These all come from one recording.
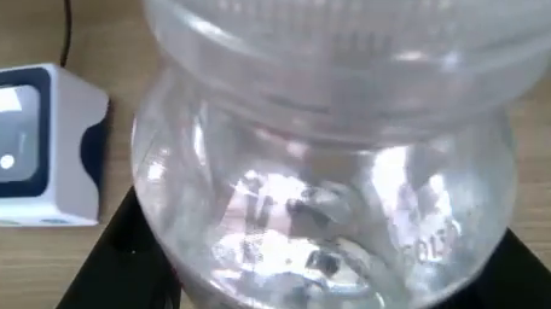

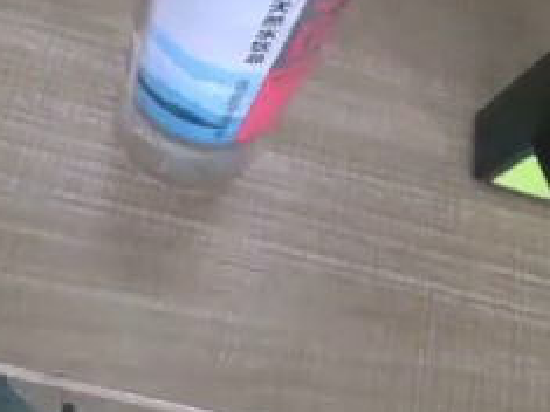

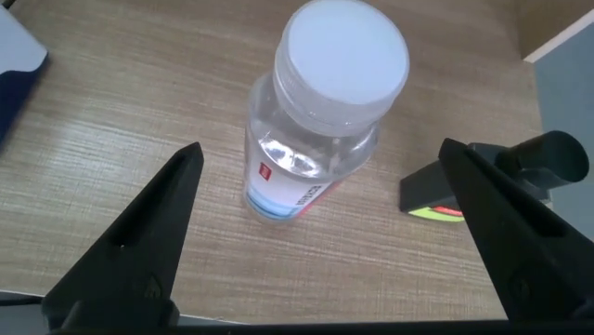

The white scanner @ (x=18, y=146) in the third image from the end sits 0.28 m from the camera.
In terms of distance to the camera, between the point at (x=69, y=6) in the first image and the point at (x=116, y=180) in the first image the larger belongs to the point at (x=69, y=6) in the first image.
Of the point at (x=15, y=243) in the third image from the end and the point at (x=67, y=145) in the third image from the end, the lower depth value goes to the point at (x=67, y=145) in the third image from the end.
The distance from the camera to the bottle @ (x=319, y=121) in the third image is 0.10 m.
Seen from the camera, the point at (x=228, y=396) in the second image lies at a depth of 0.28 m.
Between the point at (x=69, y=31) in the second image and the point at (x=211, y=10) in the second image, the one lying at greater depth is the point at (x=69, y=31) in the second image.
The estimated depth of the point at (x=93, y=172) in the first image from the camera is 0.30 m.
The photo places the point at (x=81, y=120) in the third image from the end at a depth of 0.30 m.
